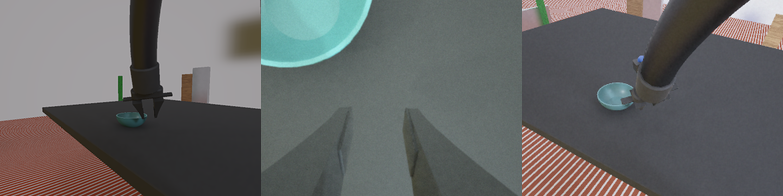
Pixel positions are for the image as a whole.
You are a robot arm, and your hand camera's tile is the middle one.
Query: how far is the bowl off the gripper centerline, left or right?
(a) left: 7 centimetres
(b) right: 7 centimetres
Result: a
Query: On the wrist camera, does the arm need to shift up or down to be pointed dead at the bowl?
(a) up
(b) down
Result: a
